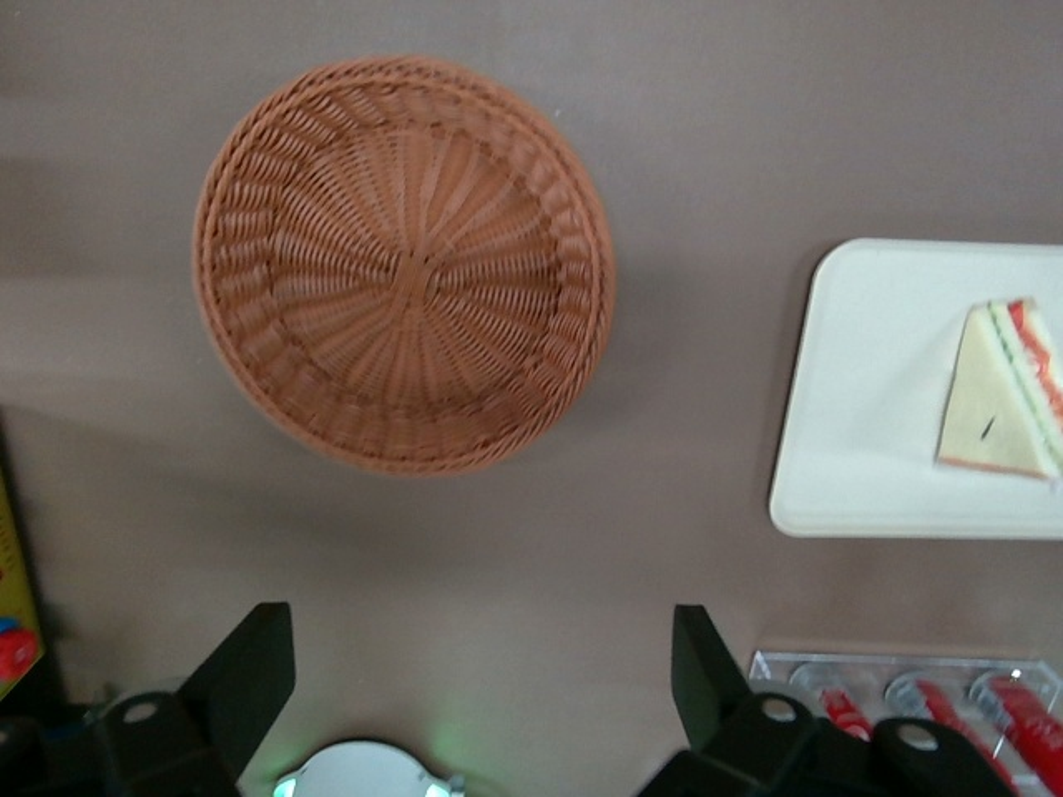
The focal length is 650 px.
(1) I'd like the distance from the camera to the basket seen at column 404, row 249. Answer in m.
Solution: It's roughly 0.482 meters from the lens.
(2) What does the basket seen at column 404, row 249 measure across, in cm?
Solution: Around 28.8 centimeters, I'd say.
